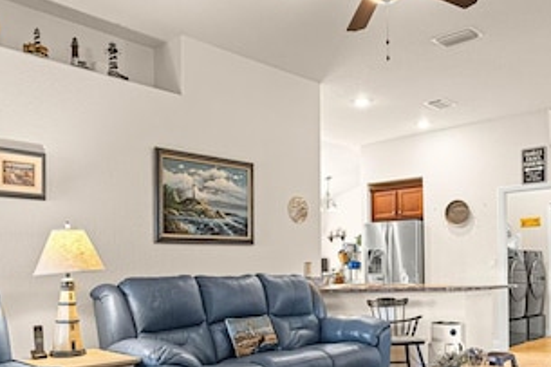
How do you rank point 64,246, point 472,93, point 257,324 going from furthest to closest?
point 472,93 > point 257,324 > point 64,246

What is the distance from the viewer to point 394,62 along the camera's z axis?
533 cm

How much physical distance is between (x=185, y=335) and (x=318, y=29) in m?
2.47

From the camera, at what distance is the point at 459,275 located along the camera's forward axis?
7336mm

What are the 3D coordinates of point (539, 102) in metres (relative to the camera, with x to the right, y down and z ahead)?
(2.89, -0.87, 6.56)

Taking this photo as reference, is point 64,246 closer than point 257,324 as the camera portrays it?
Yes

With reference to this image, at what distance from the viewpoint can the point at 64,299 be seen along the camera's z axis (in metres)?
3.33

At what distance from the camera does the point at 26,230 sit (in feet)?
12.1

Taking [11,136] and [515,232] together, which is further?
[515,232]

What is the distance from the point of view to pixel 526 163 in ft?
22.7

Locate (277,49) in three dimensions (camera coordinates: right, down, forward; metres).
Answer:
(0.01, -1.08, 4.97)

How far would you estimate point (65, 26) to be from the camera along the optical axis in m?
4.40

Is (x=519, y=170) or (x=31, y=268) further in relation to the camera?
(x=519, y=170)

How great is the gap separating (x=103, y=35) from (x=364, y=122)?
367 cm

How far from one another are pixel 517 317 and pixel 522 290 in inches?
15.2

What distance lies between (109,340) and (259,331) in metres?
1.05

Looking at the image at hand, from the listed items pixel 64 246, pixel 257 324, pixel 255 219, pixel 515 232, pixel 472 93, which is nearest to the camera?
pixel 64 246

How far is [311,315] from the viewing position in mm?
4692

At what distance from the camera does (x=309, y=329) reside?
14.9 feet

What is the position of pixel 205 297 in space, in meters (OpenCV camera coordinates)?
(-0.50, 0.82, 4.09)

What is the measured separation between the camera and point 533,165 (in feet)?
22.5

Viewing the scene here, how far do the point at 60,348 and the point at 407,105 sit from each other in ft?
15.5

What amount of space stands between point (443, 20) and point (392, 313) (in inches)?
117
